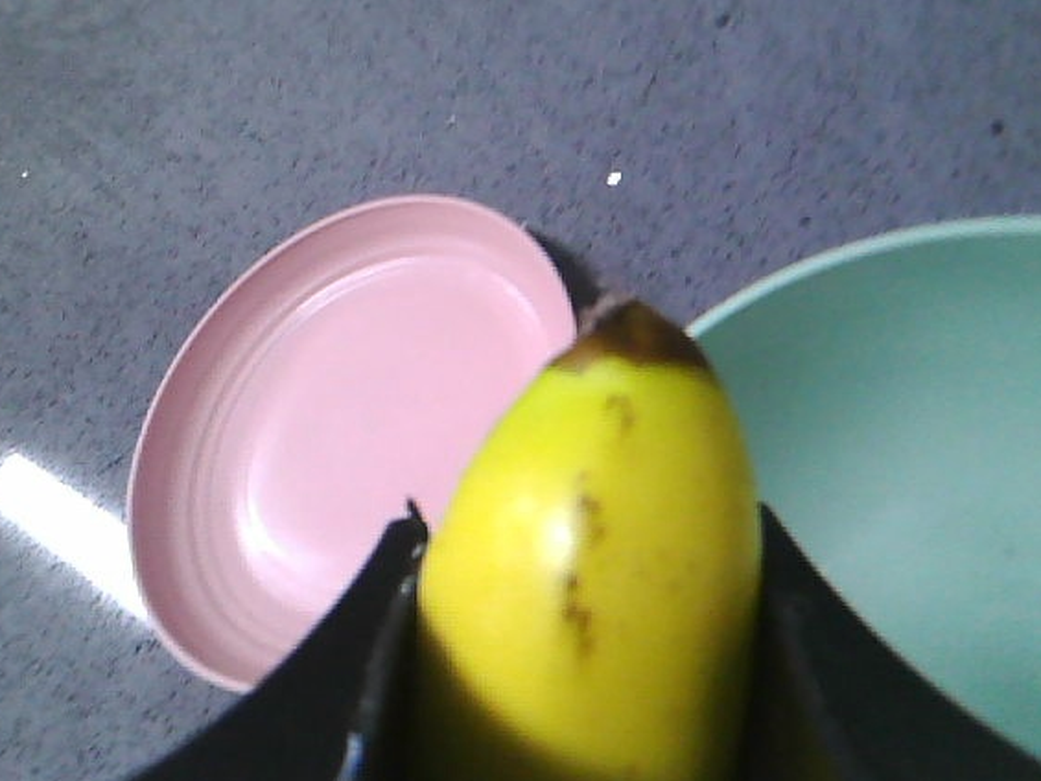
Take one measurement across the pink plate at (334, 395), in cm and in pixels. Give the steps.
True size ≈ 20.3 cm
Edges: (162, 639), (476, 205)
Size in the image = √((476 - 162)² + (639 - 205)²) = 536 px
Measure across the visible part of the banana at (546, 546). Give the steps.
True size ≈ 3.4 cm
Edges: (432, 541), (759, 557)
Size in the image = √((759 - 432)² + (557 - 541)²) = 327 px
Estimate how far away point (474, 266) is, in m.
0.38
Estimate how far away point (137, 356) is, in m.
0.46
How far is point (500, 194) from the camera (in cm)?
40.8
